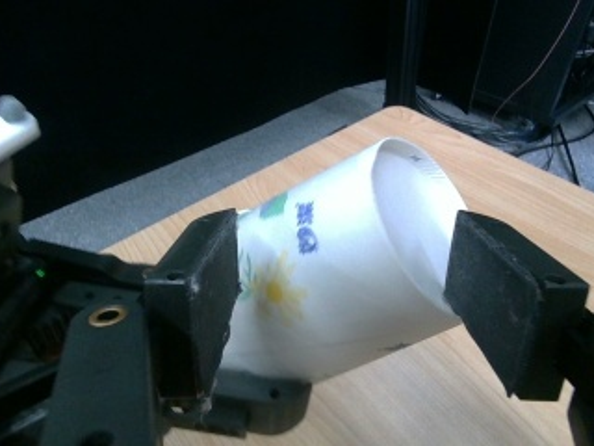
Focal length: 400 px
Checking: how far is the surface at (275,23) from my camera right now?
approx. 1219mm
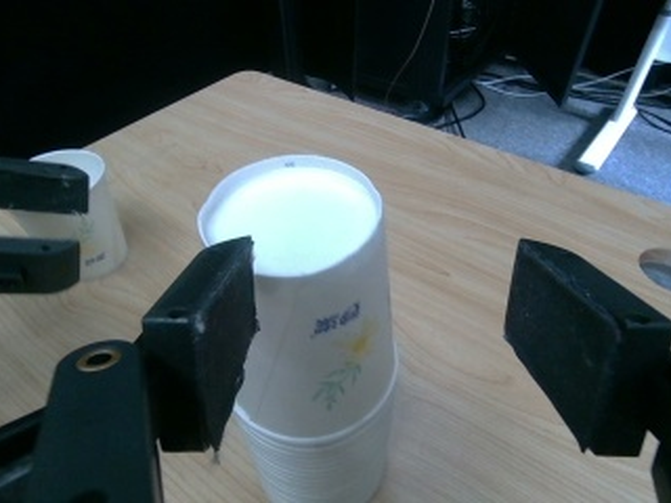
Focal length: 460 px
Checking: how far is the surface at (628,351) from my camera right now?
approx. 66mm
